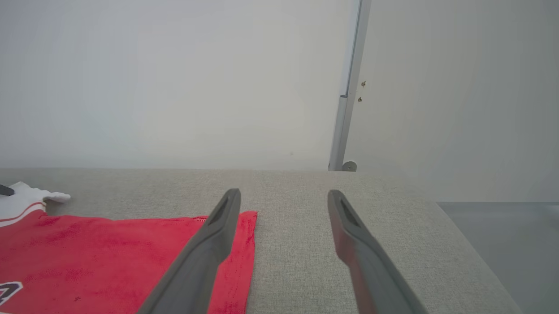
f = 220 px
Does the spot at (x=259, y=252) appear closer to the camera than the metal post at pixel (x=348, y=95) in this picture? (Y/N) Y
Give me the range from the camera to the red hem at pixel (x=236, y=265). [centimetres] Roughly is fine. 22
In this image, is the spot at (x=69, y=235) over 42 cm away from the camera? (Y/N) N
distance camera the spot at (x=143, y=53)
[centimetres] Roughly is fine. 46
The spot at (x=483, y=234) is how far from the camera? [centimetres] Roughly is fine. 77
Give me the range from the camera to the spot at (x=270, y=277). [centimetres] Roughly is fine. 21
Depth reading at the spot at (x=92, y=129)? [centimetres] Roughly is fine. 53
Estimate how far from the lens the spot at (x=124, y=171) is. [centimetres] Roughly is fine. 40
